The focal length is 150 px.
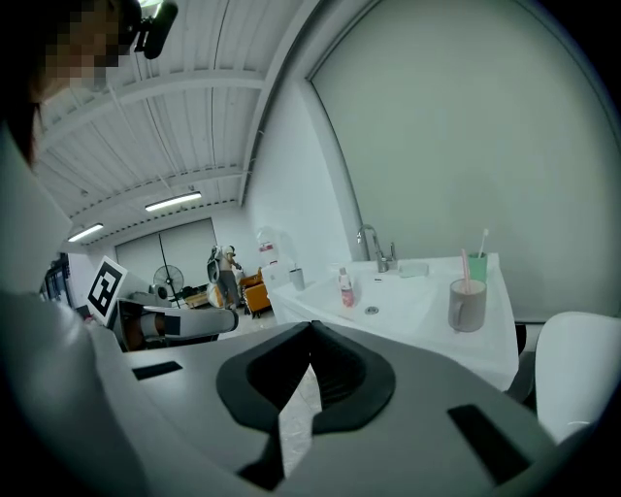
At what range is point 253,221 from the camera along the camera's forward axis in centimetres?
349.4

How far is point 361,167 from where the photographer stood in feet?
2.863

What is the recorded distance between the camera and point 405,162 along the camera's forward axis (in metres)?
0.636

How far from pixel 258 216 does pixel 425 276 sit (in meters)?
3.001

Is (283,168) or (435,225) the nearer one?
(435,225)

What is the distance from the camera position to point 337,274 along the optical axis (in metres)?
1.016

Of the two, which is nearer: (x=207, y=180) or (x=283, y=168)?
(x=283, y=168)

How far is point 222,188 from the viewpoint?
10.712 feet

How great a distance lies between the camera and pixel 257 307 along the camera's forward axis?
7.441 ft

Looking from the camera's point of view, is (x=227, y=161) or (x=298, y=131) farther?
(x=227, y=161)

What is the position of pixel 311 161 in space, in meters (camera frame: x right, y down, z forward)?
(0.006, -0.671, 1.035)

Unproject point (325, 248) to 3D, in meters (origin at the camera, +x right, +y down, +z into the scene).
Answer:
(0.116, -0.005, 1.183)

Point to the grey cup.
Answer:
(467,305)

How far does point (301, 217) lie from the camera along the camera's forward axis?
140.7cm

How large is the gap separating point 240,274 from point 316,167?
12.981 feet

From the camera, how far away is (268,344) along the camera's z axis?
0.071 metres

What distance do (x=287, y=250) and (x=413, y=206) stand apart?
1550 mm

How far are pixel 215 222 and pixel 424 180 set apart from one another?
4.794 metres
